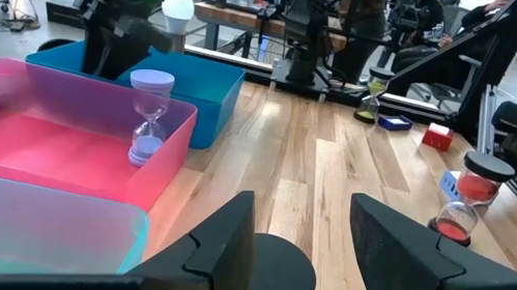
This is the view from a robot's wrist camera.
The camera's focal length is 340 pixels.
Looking at the image, the purple hourglass near (150, 115) is positioned relative to the black-capped hourglass near (280, 277) in this vertical direction: up.
To reach the black-capped hourglass near (280, 277), the purple hourglass near (150, 115) would have to move horizontally in the image, toward the right.
Compared with the black-capped hourglass near (280, 277), the purple hourglass near (150, 115) is, in distance from the camera, farther.
